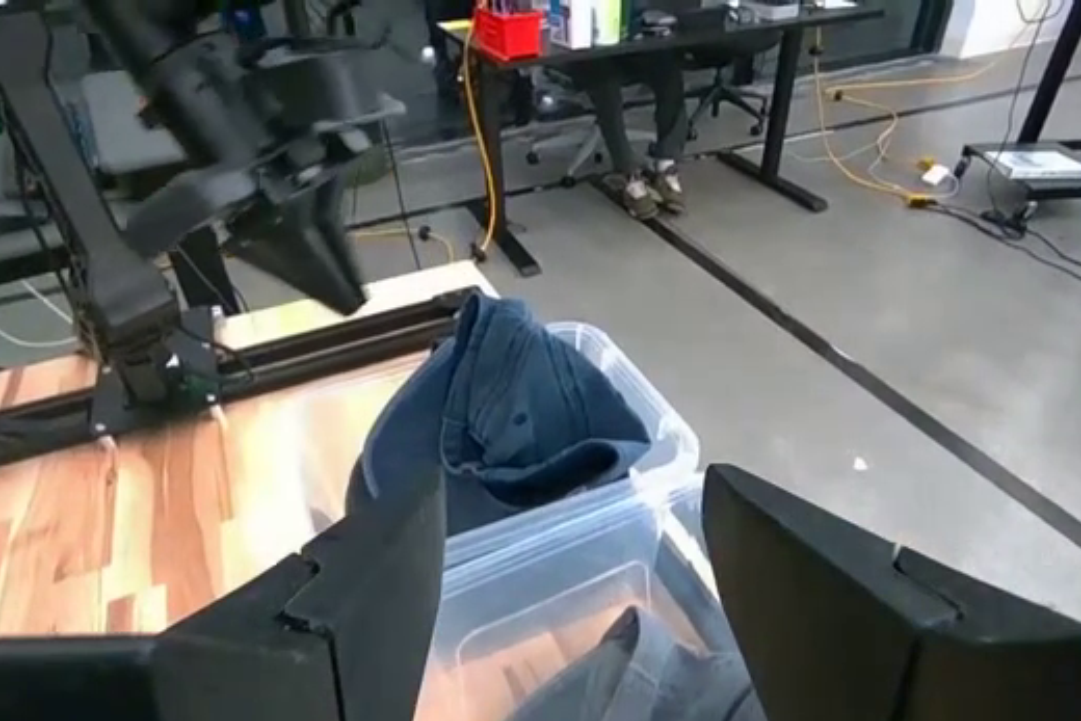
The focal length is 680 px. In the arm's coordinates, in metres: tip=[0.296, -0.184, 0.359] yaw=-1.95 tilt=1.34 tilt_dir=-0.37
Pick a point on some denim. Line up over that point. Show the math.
Denim: pixel (506, 429)
Going straight down, the gripper lands: below the picture
Error right in the picture: about -0.032 m
Error up in the picture: about 0.264 m
Picture right, in the arm's axes = (cos(yaw), sin(yaw)) = (cos(-1.95), sin(-1.95)) = (-0.370, -0.929)
Picture up, in the arm's axes = (-sin(yaw), cos(yaw)) = (0.929, -0.370)
Move = error right * picture right + error up * picture up = -0.032 * (-0.370, -0.929) + 0.264 * (0.929, -0.370) = (0.257, -0.068) m
Goal = tip + move = (0.296, -0.184) + (0.257, -0.068) = (0.553, -0.252) m
Distance to move = sqrt(0.257^2 + (-0.068)^2) = 0.266 m
Already lined up (within 0.02 m)? 0.266 >= 0.02, so no
